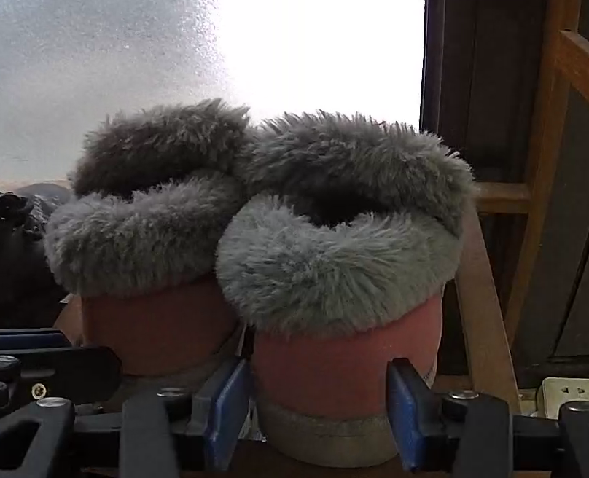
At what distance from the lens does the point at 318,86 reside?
414mm

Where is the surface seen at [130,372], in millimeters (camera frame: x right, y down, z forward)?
(-65, 53, 202)

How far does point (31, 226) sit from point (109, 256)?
119 millimetres

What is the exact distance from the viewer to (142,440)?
0.07 metres

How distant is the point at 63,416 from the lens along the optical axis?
8.0 centimetres

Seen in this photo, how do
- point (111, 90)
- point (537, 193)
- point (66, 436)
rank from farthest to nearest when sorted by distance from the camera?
point (111, 90), point (537, 193), point (66, 436)

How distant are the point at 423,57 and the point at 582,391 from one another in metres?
0.37

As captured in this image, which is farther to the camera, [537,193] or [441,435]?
[537,193]

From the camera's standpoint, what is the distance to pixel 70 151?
1.575ft

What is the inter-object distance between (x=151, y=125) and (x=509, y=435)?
162 mm

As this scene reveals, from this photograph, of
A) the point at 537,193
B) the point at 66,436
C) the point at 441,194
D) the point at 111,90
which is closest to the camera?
the point at 66,436

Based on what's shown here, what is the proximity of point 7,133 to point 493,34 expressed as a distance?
1.469ft

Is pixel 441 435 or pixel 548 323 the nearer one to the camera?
pixel 441 435

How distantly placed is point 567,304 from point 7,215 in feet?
1.55

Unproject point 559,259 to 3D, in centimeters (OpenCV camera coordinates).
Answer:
(23.5, 1.9, 43.8)

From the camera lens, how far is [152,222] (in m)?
0.18

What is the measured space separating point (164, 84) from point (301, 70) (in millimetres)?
116

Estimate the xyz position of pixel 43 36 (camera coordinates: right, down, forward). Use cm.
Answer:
(-22.1, -17.5, 41.1)

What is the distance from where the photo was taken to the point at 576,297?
0.47 m

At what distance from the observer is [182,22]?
1.290 ft

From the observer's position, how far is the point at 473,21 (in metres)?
0.34

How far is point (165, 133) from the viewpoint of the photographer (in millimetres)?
191

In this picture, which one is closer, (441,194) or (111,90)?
(441,194)
